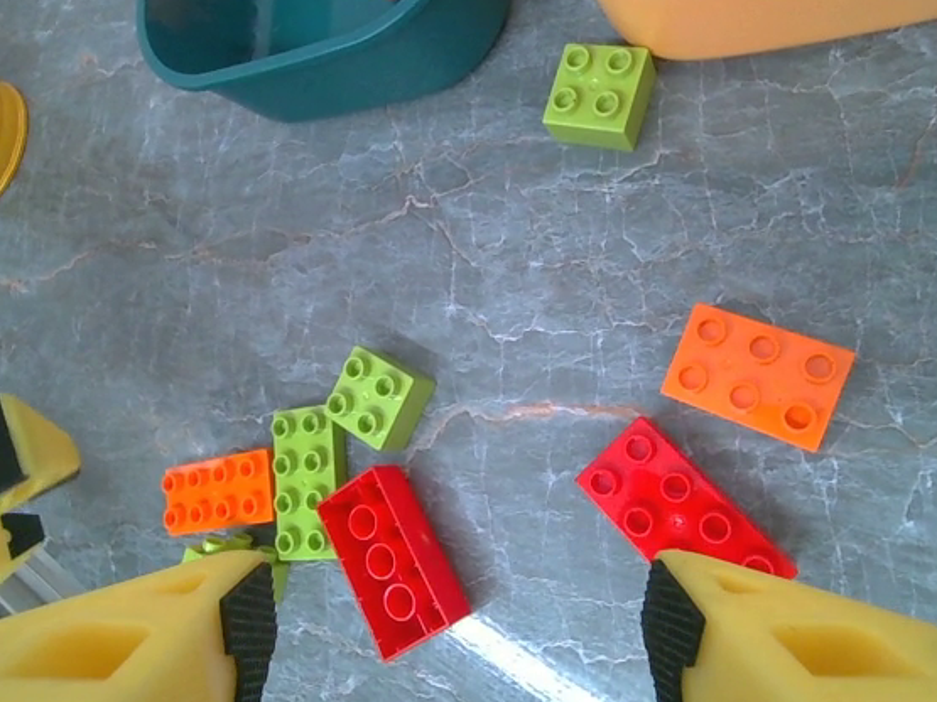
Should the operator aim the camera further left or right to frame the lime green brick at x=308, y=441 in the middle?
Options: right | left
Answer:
left
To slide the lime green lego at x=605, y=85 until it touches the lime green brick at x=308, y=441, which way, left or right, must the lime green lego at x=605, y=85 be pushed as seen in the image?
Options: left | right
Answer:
left
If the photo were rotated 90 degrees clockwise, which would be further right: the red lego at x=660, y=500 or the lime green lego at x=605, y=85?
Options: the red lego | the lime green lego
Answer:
the lime green lego
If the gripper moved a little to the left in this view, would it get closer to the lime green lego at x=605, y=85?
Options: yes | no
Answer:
no
